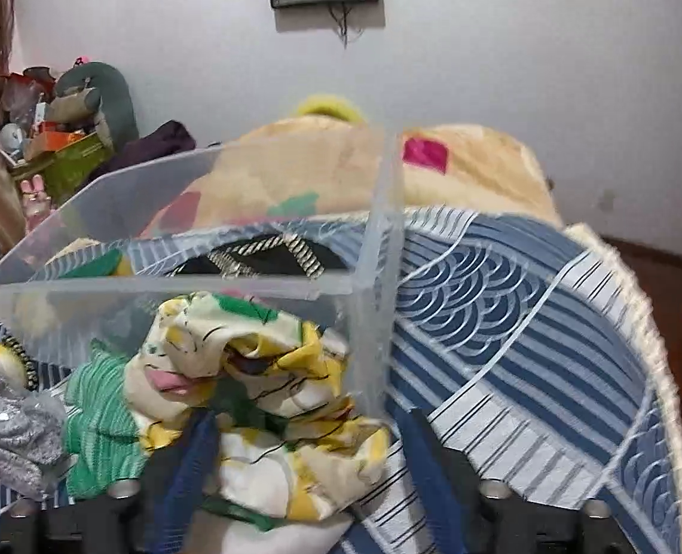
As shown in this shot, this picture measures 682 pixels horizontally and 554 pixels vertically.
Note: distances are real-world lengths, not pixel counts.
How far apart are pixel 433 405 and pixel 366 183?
0.158 m

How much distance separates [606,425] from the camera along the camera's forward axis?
11.0 cm

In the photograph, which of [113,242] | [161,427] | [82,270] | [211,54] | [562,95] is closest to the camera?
[161,427]

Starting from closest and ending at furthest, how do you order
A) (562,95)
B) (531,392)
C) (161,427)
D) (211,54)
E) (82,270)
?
(161,427) → (531,392) → (82,270) → (562,95) → (211,54)

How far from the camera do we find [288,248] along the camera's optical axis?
0.659 feet

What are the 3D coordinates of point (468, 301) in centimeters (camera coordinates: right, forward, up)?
(6.5, 18.0, -1.1)

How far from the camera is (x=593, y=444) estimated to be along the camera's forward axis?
106 millimetres

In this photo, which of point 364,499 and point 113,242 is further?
point 113,242

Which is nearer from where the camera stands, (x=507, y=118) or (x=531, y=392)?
(x=531, y=392)

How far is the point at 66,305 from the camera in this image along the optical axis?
0.419ft

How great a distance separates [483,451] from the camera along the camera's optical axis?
12.1 cm

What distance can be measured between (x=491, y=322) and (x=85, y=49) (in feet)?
6.715

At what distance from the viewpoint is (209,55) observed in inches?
50.70

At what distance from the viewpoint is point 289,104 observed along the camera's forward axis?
1.399 meters

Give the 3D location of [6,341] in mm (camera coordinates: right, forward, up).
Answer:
(-229, 173, -35)

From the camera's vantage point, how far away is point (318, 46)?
1237 mm

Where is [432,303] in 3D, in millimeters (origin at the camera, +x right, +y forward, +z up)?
(47, 187, -13)

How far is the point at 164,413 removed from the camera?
0.351 feet

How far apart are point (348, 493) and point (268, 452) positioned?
27 millimetres

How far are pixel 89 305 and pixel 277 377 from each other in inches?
3.54

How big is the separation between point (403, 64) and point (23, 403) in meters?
1.475

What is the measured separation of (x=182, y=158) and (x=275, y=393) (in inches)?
8.84

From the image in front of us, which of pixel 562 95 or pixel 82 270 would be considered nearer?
pixel 82 270
